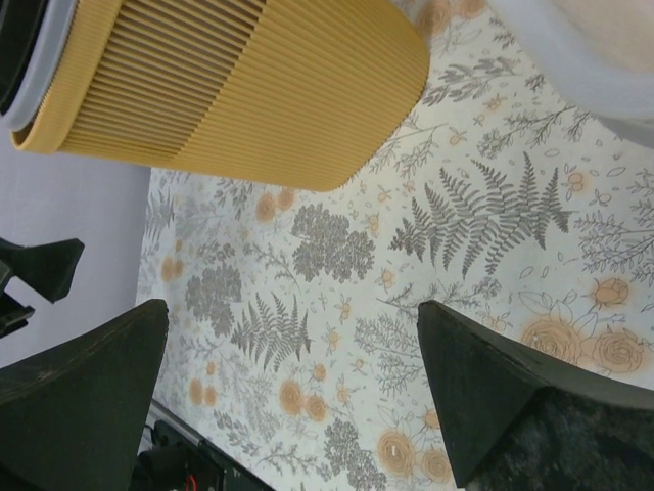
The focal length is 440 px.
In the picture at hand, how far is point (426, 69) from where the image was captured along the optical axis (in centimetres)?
42.3

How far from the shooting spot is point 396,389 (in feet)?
1.363

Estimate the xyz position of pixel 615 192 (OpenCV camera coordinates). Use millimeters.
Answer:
(197, -36, 315)

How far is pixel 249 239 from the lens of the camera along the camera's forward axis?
0.595 m

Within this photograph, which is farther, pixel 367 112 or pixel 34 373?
pixel 367 112

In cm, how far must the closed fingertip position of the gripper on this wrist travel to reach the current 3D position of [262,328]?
42.5

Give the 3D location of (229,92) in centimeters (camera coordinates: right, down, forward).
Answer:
(-6.9, -10.8, 30.9)

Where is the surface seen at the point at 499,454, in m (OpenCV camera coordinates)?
(0.035, 0.043, 0.092)

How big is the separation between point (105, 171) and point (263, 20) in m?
0.665

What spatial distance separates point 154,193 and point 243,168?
495 mm

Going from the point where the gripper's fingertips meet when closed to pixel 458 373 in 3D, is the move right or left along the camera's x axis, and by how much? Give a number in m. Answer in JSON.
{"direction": "right", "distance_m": 0.045}

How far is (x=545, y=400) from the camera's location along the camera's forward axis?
0.247 ft

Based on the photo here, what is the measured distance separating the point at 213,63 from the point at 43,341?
712mm

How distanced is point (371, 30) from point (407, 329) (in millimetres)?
259

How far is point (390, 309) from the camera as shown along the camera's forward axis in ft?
1.407

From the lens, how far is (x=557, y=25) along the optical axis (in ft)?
0.512

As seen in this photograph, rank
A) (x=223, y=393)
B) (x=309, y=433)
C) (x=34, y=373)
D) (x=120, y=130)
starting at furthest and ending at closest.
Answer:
1. (x=223, y=393)
2. (x=309, y=433)
3. (x=120, y=130)
4. (x=34, y=373)

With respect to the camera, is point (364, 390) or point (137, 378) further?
point (364, 390)

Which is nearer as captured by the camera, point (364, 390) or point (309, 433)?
point (364, 390)

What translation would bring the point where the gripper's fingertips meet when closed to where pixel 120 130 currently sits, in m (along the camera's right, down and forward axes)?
(-0.131, -0.100, 0.147)

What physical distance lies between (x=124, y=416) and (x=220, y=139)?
27.1 centimetres

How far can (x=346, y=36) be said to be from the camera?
13.19 inches

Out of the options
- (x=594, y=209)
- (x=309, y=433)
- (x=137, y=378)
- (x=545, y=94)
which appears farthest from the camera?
(x=309, y=433)

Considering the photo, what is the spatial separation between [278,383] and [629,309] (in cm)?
36.4

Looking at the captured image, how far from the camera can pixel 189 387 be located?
66.5 cm

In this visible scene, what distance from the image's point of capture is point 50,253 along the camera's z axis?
1.341 ft

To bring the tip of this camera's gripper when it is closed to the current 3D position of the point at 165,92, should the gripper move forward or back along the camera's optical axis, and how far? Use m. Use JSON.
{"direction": "forward", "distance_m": 0.136}
